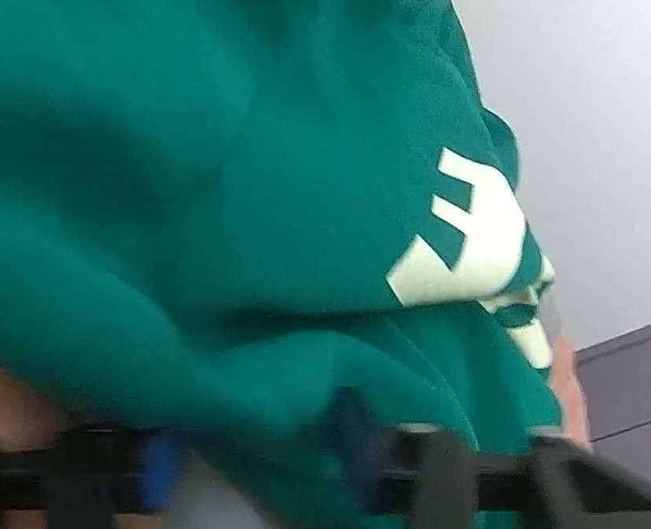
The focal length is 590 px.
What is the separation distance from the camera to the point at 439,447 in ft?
0.333

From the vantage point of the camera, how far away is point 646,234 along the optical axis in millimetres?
1738

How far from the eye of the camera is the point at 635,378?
1779mm

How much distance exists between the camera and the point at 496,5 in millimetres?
1516

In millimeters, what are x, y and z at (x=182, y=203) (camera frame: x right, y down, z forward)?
(-39, -17, 159)

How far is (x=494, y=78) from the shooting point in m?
1.621

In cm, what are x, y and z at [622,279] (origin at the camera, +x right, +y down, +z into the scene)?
(99.6, 4.6, 183.2)

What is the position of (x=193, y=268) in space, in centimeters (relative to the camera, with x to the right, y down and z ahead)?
(-3.5, 0.1, 15.9)

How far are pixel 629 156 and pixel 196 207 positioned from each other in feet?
5.861

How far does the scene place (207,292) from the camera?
0.160m

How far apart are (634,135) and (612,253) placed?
39.7 cm

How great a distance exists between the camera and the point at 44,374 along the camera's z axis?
106 millimetres

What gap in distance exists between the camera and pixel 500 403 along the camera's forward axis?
25.9 cm

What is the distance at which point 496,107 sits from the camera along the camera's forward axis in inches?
65.41
